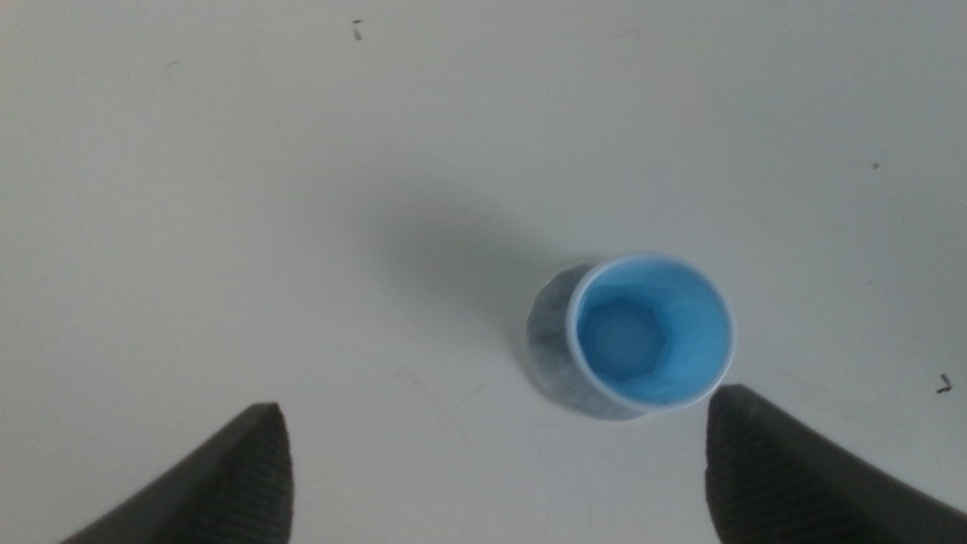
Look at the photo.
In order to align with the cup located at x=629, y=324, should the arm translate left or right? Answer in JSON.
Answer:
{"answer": "right"}
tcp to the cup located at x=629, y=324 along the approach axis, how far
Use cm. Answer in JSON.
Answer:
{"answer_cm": 23.4}
